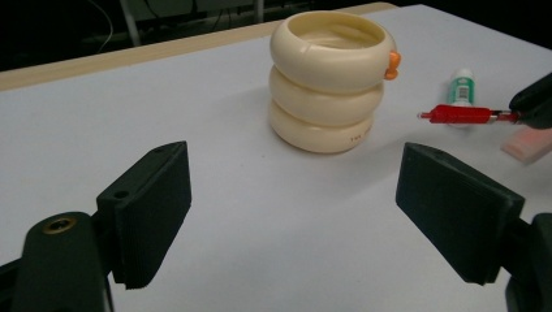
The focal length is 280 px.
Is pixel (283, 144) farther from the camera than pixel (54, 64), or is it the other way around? That would be pixel (54, 64).
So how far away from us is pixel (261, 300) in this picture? Pixel (261, 300) sits about 6.8 inches away.
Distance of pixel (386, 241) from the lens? 8.0 inches or so.
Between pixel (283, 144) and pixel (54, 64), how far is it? About 14.3 inches apart.
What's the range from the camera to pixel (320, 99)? About 8.7 inches from the camera.
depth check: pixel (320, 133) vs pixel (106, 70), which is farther My answer is pixel (106, 70).
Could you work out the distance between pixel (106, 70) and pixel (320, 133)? Looks like 11.4 inches.
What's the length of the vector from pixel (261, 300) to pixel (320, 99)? roughly 5.8 inches
